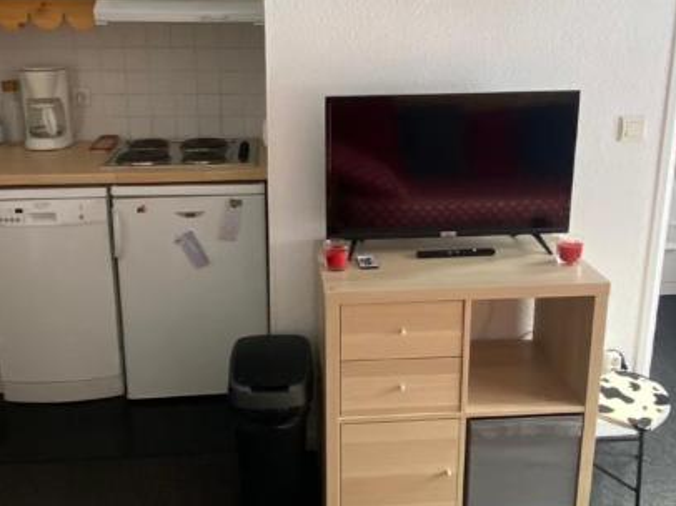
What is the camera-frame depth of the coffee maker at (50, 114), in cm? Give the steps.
Opposite edges: (44, 67), (49, 150)
True span across the line of sight ≈ 34.7 cm
Apparent span = √((49 - 44)² + (150 - 67)²) = 83 px
Focal length ≈ 700 px
Distance = focal length · true span / apparent span = 700 · 34.7 / 83 = 292.7 cm
